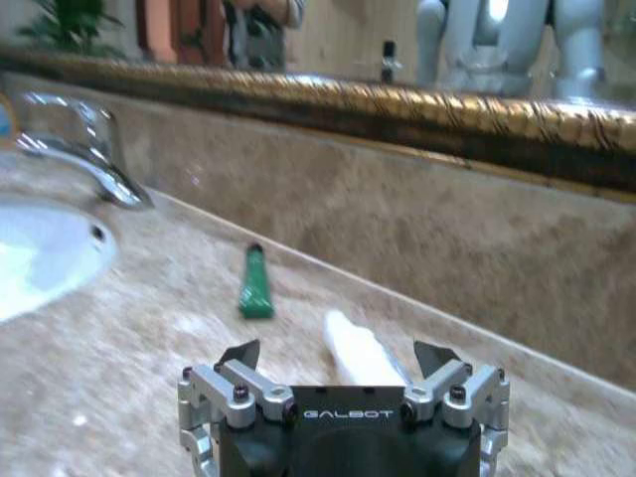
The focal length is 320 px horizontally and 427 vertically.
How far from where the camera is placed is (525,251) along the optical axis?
0.31 m

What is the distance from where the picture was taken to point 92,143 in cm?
52.7

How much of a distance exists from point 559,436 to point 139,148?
2.295ft

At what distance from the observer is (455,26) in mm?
987

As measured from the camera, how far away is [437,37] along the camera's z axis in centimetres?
106.1

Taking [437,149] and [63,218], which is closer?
[437,149]

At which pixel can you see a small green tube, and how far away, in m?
[255, 283], 0.349 m

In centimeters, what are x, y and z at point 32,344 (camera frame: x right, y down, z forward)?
(-23.8, 6.1, 26.7)

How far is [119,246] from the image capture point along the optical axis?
0.43 m

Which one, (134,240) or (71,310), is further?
(134,240)

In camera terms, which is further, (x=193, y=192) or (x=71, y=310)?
(x=193, y=192)

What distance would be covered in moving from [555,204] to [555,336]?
97mm

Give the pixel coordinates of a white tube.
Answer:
[358, 348]

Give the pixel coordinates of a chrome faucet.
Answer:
(85, 149)

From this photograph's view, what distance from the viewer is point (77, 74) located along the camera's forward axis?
2.273 ft

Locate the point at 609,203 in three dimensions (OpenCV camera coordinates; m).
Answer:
(0.246, -0.027, 0.273)

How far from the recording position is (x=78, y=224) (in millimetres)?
549

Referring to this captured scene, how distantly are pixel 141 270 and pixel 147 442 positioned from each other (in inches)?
8.39

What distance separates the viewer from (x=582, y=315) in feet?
0.97

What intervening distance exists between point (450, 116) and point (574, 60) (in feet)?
2.71
